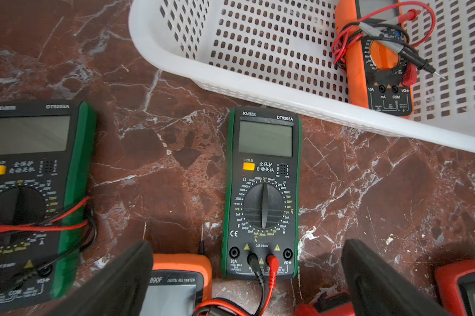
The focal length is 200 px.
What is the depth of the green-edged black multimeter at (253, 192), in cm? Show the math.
True size ≈ 7.7 cm
Edge pixels: (227, 192), (297, 194)
Size in pixels = sqrt((297 - 227)^2 + (194 - 192)^2) = 70 px
Distance from the camera = focal length * true size / size in pixels = 200 * 7.7 / 70 = 22.0 cm
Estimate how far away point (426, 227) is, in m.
0.26
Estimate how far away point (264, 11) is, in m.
0.29
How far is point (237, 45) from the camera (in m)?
0.27
